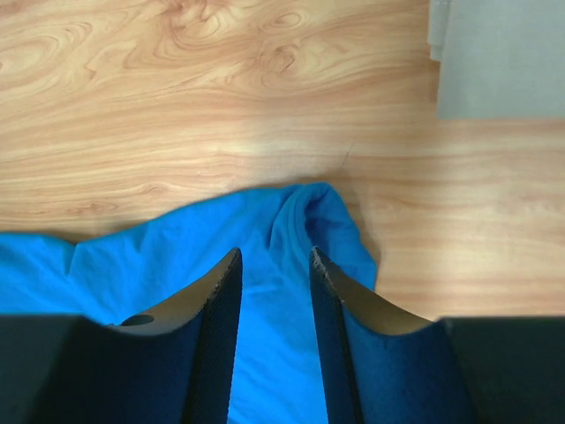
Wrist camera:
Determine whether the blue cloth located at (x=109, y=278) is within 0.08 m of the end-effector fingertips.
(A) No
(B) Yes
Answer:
(A) No
